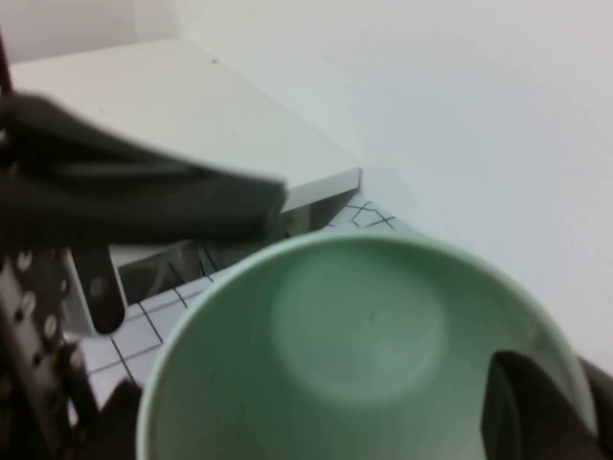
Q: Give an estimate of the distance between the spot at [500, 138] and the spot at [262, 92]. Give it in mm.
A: roughly 467 millimetres
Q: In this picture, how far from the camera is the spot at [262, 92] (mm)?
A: I'd say 898 millimetres.
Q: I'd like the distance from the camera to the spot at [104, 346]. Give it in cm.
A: That's 55.4 centimetres.
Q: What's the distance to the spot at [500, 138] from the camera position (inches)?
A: I'd say 20.4 inches.
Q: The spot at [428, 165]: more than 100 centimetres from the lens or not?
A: No
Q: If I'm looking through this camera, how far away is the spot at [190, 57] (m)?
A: Roughly 0.998 metres from the viewpoint.
